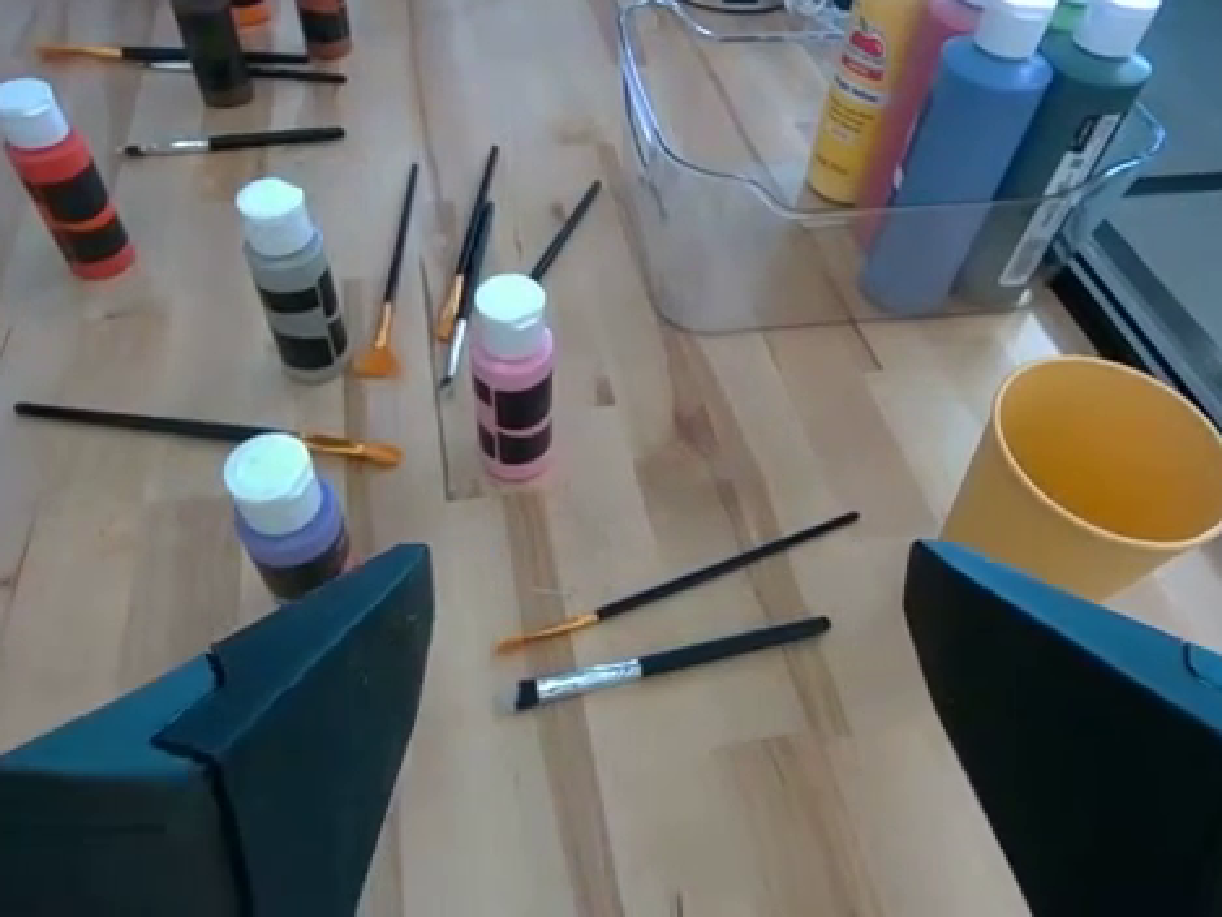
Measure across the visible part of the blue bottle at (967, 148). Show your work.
Actual size ≈ 4.5 cm
Edges: (918, 126), (1006, 166)
Apparent size = √((1006 − 918)² + (166 − 126)²) = 97 px
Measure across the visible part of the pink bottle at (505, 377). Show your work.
Actual size ≈ 3.1 cm
Edges: (472, 377), (551, 377)
Apparent size = 551 − 472 = 79 px
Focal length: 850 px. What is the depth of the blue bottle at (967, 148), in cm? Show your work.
Depth = focal length × actual size ÷ apparent size = 850 × 4.5 ÷ 97 = 39.4 cm
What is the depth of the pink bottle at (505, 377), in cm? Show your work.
Depth = focal length × actual size ÷ apparent size = 850 × 3.1 ÷ 79 = 33.4 cm
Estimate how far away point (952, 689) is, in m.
0.096
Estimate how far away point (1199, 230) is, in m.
1.968
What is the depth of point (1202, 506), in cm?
28.5
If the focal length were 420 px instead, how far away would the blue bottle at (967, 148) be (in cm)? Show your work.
Depth = focal length × actual size ÷ apparent size = 420 × 4.5 ÷ 97 = 19.5 cm
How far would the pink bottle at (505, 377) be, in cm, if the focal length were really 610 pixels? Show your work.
Depth = focal length × actual size ÷ apparent size = 610 × 3.1 ÷ 79 = 23.9 cm
